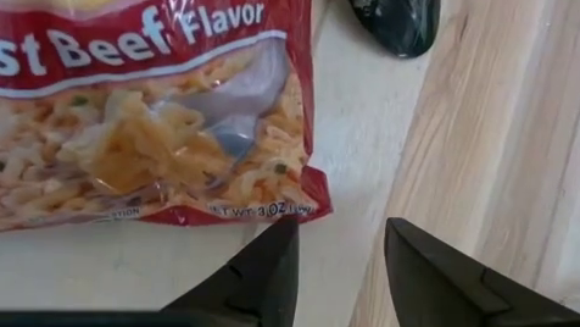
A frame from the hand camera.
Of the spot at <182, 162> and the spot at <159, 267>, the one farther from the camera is the spot at <159, 267>.
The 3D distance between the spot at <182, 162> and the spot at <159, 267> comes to 4.7 centimeters.
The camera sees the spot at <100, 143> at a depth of 9.4 centimeters.
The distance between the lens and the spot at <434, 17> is 14.6 centimeters.
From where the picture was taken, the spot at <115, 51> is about 8.4 centimeters away.
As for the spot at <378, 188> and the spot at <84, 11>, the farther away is the spot at <378, 188>.
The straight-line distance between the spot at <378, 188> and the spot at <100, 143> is 9.4 centimeters.
